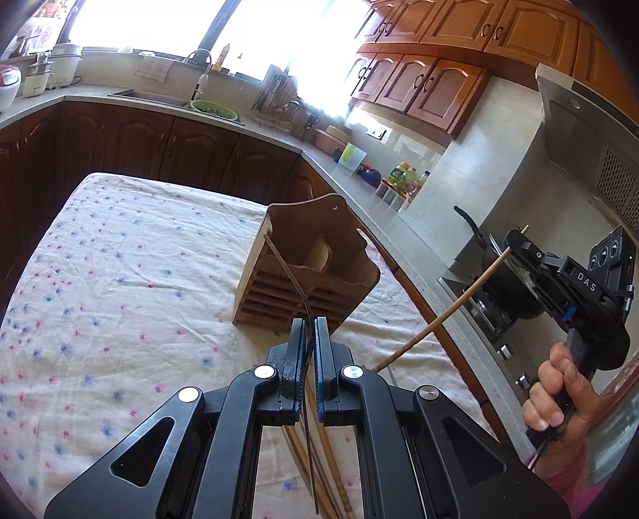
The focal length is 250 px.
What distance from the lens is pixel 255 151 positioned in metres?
1.202

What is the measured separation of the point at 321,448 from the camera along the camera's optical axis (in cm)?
21.5

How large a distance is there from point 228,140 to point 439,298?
3.824 feet

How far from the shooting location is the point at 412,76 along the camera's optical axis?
96.4 centimetres

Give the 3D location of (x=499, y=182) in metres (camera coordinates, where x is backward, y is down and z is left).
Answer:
(-0.665, -0.291, -0.705)

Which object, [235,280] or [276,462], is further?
[235,280]

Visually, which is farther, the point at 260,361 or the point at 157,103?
the point at 157,103

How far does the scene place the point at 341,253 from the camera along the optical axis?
0.326m

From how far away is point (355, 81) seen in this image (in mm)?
1379

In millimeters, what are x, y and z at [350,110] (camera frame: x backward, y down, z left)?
(-1847, -1324, -377)

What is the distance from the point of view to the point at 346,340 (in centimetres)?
37.6

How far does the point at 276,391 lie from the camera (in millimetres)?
72

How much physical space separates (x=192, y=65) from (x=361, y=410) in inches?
72.80

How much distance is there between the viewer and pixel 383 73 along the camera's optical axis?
3.791 feet

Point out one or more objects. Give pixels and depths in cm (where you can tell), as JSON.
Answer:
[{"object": "floral tablecloth", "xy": [119, 279], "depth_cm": 24.9}, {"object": "thin dark metal fork", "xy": [287, 275]}]

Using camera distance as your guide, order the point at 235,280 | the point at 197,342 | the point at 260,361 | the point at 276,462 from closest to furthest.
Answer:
the point at 276,462, the point at 197,342, the point at 260,361, the point at 235,280

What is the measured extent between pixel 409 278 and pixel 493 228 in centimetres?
47.6

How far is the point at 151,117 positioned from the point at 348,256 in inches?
46.70
